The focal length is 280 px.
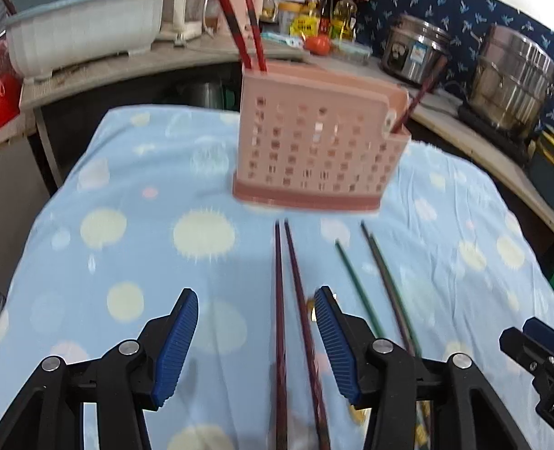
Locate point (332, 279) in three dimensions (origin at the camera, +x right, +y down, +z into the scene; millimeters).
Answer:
(53, 52, 260)

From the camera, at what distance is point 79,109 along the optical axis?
1.491 ft

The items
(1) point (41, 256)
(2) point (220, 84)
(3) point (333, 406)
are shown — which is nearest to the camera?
(3) point (333, 406)

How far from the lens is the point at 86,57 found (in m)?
0.44

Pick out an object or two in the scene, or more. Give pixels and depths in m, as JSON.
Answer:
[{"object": "pink perforated utensil holder", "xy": [318, 138], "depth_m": 0.263}, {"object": "grey-green dish tub", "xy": [86, 24], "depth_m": 0.375}, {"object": "blue spotted tablecloth", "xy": [145, 197], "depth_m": 0.290}]

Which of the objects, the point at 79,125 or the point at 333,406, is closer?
the point at 333,406

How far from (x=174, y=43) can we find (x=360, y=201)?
70.4cm

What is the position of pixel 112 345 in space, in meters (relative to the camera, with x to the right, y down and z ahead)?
(-0.125, 0.095, 0.175)

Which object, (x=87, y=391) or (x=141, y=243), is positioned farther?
(x=141, y=243)

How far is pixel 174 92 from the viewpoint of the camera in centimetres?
79.0

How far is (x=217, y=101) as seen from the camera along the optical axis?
81.0 cm

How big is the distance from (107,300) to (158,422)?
0.362ft

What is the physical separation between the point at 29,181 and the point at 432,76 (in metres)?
0.78

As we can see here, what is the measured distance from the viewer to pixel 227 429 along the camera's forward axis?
6.08 inches

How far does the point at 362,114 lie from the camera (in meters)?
0.24

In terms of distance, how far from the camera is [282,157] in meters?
0.28

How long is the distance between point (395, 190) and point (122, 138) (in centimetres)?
40.3

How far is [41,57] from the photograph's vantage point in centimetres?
35.1
